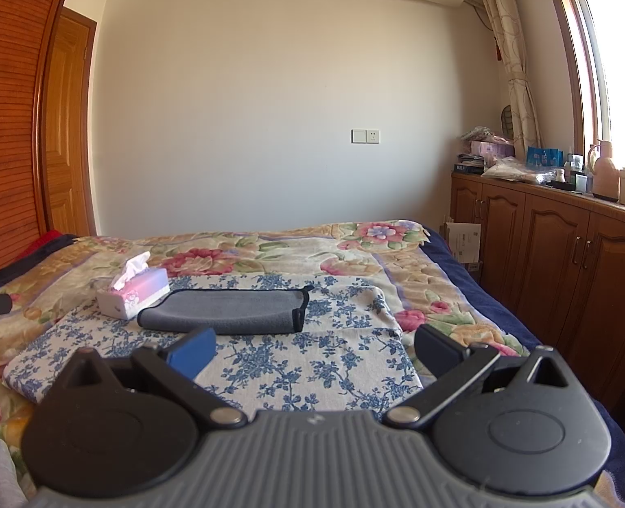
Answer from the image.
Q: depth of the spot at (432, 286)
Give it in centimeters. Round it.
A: 66
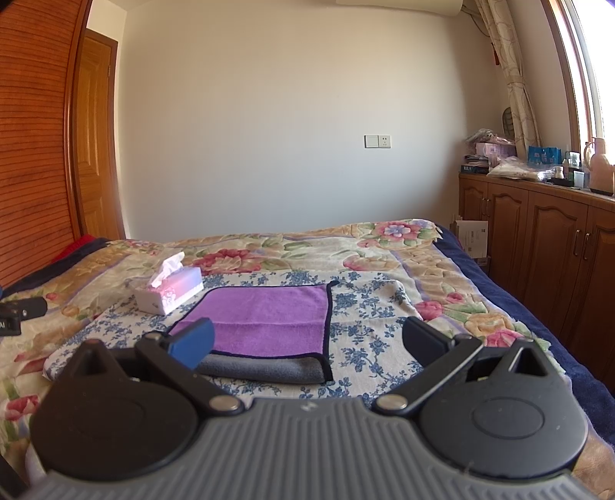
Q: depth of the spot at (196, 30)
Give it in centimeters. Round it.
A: 147
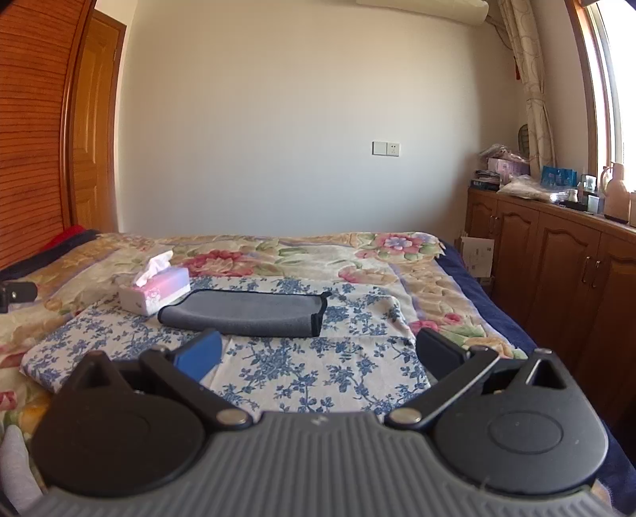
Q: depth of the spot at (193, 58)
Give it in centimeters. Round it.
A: 151
